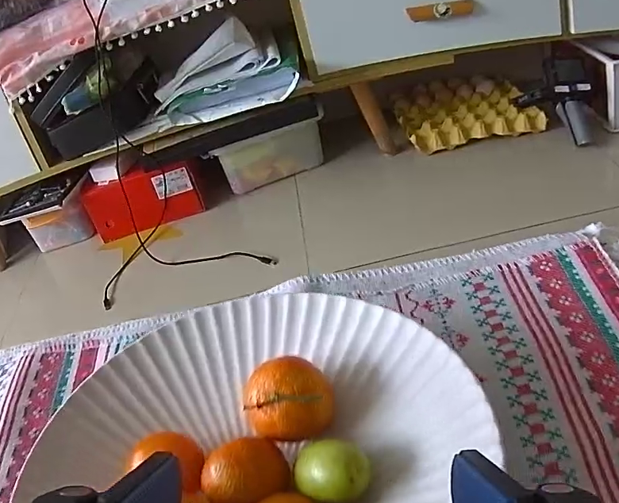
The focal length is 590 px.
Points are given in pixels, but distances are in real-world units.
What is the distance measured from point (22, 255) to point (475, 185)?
3.202 ft

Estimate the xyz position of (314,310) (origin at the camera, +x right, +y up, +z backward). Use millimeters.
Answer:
(2, -28, -284)

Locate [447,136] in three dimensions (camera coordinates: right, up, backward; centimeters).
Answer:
(27.2, 23.3, -114.1)

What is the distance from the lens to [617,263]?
30.6 cm

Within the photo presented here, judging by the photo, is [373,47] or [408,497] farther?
[373,47]

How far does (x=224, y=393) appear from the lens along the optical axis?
27.9cm

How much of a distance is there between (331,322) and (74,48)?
889mm

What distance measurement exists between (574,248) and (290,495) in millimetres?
216

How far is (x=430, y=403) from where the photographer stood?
0.755 ft

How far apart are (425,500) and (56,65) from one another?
100.2 cm

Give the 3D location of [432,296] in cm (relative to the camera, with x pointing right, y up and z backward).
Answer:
(6.8, -2.4, -32.4)

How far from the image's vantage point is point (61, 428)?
261 millimetres

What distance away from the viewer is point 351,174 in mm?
1145

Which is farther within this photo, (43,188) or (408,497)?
(43,188)

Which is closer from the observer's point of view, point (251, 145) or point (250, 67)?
point (250, 67)

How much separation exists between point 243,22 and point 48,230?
1.911ft

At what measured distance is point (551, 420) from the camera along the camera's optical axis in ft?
0.787

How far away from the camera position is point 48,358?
1.162ft

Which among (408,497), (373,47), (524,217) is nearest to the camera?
(408,497)

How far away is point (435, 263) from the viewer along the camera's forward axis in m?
0.342

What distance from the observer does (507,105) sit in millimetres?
1185

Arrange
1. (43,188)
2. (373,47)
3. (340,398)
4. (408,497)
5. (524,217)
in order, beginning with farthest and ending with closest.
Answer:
(43,188) > (373,47) > (524,217) > (340,398) > (408,497)

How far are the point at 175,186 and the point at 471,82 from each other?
68.9 cm
